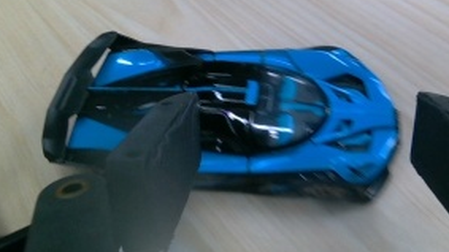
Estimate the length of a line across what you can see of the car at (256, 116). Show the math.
True size ≈ 15.1 cm
Opposite edges: (52, 100), (397, 127)
Apparent size = √((397 − 52)² + (127 − 100)²) = 346 px
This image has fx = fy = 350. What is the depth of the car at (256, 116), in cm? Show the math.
Depth = focal length × true size / apparent size = 350 × 15.1 / 346 = 15.3 cm
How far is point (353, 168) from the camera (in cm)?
13.5
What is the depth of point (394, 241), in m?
0.14
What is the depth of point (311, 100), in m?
0.15
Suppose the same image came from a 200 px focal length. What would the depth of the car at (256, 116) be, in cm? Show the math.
Depth = focal length × true size / apparent size = 200 × 15.1 / 346 = 8.7 cm
